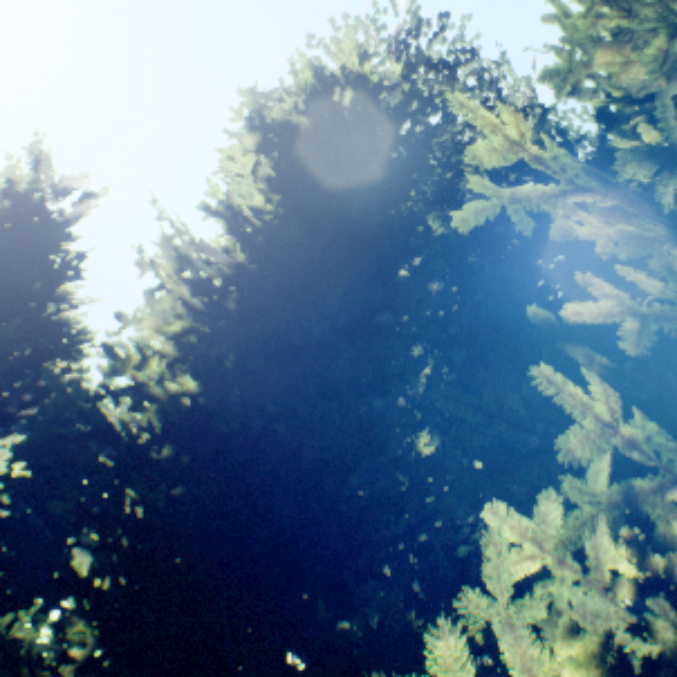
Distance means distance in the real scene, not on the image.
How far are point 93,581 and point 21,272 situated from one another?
538 centimetres

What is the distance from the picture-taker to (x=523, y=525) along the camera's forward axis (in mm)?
4401

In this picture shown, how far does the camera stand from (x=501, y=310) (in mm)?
23038

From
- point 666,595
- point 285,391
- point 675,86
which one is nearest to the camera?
point 675,86

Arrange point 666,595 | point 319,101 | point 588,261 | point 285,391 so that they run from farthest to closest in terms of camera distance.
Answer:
point 588,261 → point 319,101 → point 285,391 → point 666,595

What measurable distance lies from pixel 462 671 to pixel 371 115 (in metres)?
12.7

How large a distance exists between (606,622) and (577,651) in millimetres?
426

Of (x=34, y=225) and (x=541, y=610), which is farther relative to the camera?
(x=34, y=225)

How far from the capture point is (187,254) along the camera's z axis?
12.0 metres

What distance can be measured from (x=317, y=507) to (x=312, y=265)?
347 cm

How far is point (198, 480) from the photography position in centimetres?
930

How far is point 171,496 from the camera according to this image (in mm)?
9706

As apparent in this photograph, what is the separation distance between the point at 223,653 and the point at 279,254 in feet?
17.2

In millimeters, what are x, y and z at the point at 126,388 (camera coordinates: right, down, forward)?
(-2636, 523, 10150)

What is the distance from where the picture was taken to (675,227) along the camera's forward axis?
514 centimetres

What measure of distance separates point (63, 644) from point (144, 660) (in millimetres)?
2165

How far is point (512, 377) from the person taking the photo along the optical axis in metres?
23.3

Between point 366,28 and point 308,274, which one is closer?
point 308,274

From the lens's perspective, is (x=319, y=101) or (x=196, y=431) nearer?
(x=196, y=431)

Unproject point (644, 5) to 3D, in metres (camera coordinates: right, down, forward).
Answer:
(3.35, -3.64, 6.97)

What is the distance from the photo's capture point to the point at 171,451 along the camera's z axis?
379 inches

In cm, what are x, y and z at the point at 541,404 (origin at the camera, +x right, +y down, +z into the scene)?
(193, 60, 683)

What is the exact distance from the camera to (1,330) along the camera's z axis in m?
11.3
